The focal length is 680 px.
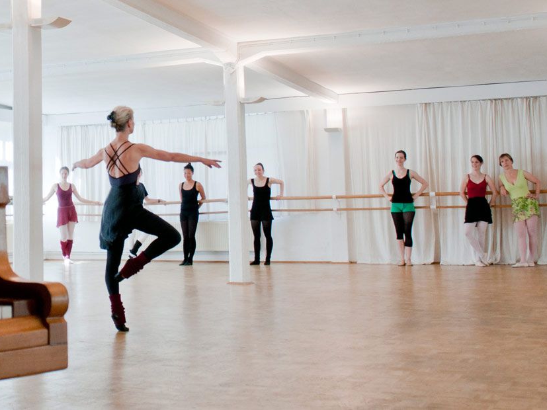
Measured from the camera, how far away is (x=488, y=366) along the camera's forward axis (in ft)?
10.5

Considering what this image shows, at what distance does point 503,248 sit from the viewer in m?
9.53

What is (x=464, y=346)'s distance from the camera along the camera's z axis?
3.68 m

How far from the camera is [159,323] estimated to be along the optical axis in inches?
190

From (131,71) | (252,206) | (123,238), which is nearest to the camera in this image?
(123,238)

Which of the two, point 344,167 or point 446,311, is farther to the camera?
point 344,167

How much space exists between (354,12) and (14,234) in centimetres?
358

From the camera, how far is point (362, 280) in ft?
24.4

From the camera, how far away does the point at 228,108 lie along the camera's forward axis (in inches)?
285

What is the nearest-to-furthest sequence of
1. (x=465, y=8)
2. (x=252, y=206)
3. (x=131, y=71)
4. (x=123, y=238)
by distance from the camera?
(x=123, y=238)
(x=465, y=8)
(x=131, y=71)
(x=252, y=206)

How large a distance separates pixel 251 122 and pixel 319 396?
839 centimetres

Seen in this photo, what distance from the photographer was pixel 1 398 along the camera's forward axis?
2.85m

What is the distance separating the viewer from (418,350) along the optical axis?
3609 mm

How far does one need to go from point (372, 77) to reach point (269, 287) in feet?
12.0

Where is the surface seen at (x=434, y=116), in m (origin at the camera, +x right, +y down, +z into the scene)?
(2.38, -1.30, 9.93)

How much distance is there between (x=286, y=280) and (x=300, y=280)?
0.54ft

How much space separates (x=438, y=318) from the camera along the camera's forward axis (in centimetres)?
469

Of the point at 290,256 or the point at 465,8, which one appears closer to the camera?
the point at 465,8

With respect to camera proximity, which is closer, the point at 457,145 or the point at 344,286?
the point at 344,286

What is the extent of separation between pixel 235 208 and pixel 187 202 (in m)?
3.07

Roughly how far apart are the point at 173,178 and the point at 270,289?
4971mm

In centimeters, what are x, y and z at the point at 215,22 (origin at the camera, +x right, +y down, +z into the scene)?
(-54, -172, 636)

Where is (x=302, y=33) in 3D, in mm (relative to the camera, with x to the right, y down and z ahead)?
(295, -1740, 6849)
